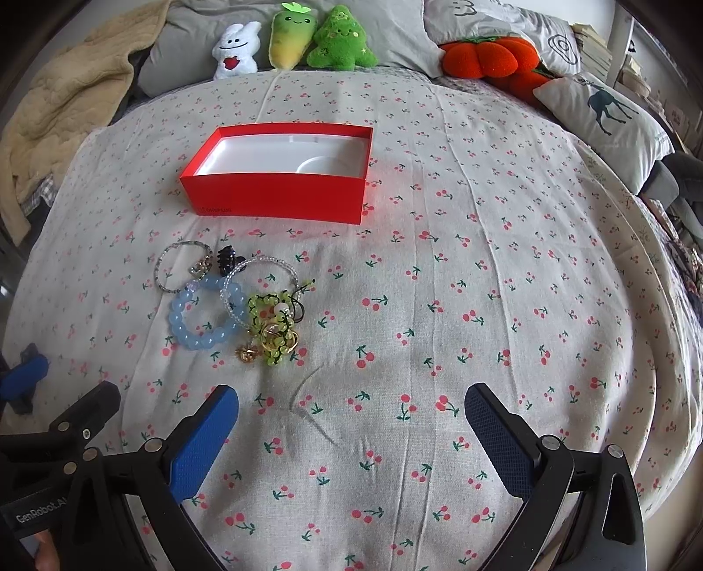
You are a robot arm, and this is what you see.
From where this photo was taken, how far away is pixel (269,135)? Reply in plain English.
Looking through the camera, pixel (269,135) is about 24.1 cm away.

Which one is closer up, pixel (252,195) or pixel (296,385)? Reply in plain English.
In this photo, of pixel (252,195) and pixel (296,385), the one closer to the camera is pixel (296,385).

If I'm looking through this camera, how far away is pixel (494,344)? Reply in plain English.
The camera is separated from pixel (494,344) by 19.2 cm.

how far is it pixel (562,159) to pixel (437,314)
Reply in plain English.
The Euclidean distance from pixel (562,159) to pixel (437,314) measures 44.9 cm.

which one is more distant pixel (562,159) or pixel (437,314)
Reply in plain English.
Comparing how far pixel (562,159) and pixel (437,314) are from the camera, the farther is pixel (562,159).

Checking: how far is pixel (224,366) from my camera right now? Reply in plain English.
Measured from the camera, pixel (224,366) is 17.6 cm away.

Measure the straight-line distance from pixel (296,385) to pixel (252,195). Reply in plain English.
From pixel (296,385) to pixel (252,195) it is 17.0 cm.

